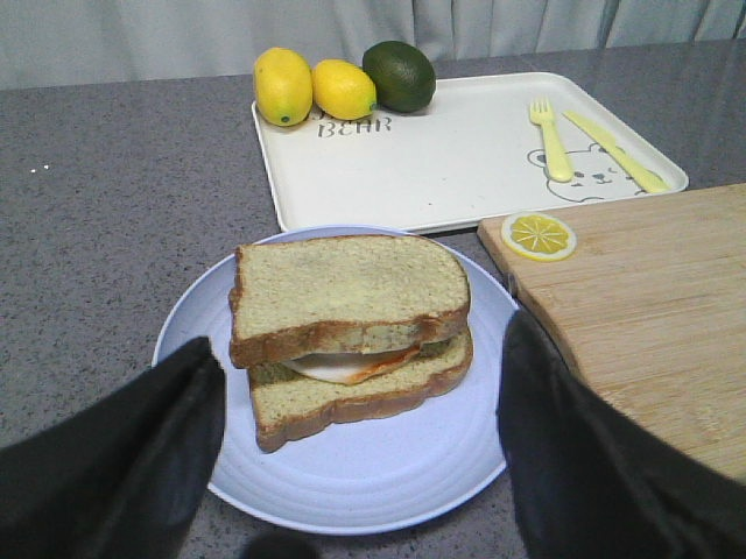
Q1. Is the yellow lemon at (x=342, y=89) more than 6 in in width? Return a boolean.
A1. False

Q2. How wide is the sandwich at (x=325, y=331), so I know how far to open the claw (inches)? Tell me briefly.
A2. It measures about 5.3 in.

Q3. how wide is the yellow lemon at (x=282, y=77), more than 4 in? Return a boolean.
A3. False

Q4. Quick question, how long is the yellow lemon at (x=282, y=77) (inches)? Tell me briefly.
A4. 3.1 in, roughly.

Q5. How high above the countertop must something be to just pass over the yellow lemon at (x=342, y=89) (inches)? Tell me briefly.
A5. It reaches 2.2 in.

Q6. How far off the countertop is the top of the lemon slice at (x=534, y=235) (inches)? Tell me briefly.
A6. It reaches 0.8 in.

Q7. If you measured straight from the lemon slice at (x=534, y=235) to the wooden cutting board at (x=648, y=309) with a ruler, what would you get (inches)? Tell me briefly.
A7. It's about 3.8 in.

